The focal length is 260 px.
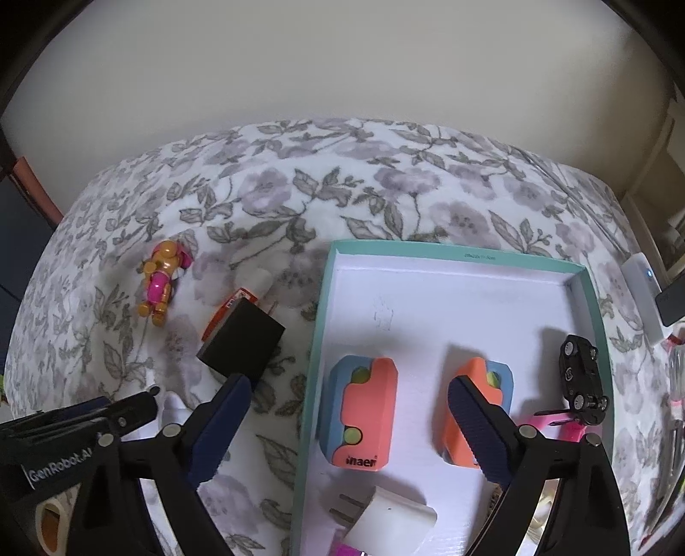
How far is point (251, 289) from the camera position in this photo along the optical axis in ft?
0.629

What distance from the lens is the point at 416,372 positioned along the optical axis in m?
0.169

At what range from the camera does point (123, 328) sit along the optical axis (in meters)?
0.201

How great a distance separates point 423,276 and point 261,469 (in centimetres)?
18.8

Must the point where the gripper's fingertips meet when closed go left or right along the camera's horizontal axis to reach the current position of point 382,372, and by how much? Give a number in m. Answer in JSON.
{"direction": "right", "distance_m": 0.020}

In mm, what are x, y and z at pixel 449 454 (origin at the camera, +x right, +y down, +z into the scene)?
(60, 90, 127)

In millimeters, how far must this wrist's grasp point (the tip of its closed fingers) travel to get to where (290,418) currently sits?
68

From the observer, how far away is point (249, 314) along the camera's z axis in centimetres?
16.0

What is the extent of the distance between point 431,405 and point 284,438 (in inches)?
3.94

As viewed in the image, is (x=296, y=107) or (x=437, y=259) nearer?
(x=437, y=259)

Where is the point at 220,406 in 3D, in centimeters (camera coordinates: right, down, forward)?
(-4.4, 3.6, 7.8)

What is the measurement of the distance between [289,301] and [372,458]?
0.129 metres

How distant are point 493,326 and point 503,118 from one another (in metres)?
0.340

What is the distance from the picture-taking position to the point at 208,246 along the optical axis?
9.26 inches

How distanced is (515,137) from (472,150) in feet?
0.381

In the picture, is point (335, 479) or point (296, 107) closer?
point (335, 479)

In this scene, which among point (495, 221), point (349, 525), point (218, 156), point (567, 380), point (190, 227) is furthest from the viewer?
point (218, 156)

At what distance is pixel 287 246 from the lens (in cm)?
22.6

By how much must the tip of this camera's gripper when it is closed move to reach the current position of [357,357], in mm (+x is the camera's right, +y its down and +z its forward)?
(5, -2, 30)

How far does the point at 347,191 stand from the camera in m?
0.249

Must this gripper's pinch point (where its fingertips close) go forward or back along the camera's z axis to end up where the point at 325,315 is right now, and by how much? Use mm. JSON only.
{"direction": "forward", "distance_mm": 39}

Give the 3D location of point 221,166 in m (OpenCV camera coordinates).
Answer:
(-0.177, -0.189, 0.304)

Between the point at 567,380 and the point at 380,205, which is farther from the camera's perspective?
the point at 380,205

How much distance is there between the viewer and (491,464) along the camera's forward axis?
64 mm

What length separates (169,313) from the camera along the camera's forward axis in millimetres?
205

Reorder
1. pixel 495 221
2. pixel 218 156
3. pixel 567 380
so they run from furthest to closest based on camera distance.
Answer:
1. pixel 218 156
2. pixel 495 221
3. pixel 567 380

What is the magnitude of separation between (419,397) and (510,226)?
0.635ft
